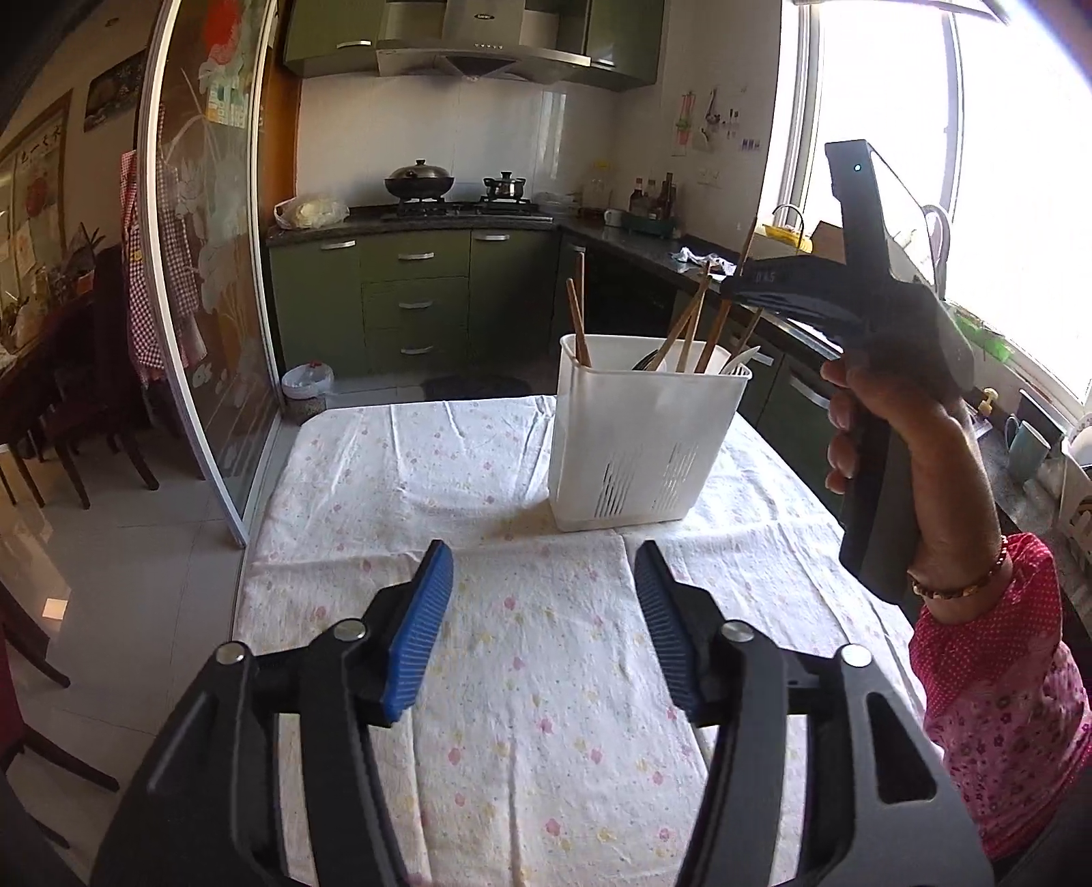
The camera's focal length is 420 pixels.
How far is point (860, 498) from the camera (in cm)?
15.8
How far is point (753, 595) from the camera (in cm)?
31.9
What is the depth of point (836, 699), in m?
0.06
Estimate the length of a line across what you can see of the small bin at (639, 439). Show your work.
Real span: about 16.4 cm
Edges: (642, 523), (655, 338)
Span in the image = sqrt((655 - 642)^2 + (523 - 338)^2) = 185 px
